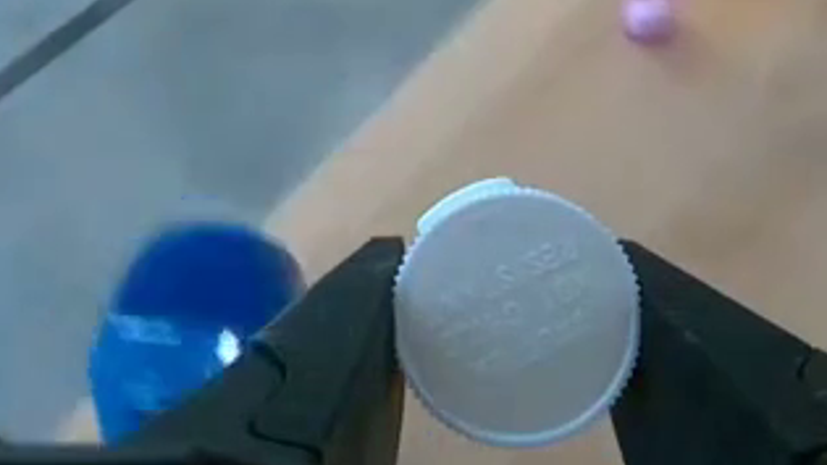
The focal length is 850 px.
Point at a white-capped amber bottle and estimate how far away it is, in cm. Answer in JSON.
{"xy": [515, 308], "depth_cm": 8.7}
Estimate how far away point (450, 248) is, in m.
0.090
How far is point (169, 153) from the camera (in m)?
1.588
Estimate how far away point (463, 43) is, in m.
0.348
